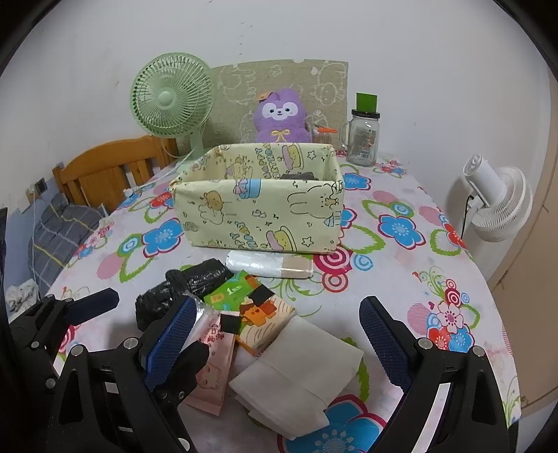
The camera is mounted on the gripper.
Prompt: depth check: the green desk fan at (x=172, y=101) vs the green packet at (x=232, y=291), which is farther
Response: green desk fan

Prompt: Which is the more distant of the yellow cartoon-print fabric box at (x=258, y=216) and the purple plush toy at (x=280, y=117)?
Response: purple plush toy

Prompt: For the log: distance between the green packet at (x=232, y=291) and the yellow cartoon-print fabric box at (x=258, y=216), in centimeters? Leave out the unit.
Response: 8.4

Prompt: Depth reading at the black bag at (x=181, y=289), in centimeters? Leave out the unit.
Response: 19.2

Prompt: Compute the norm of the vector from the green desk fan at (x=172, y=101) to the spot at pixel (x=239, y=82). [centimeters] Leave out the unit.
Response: 24.8

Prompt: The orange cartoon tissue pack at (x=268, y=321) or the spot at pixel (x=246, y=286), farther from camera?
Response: spot at pixel (x=246, y=286)

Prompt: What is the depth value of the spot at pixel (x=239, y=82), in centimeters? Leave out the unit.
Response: 50.1

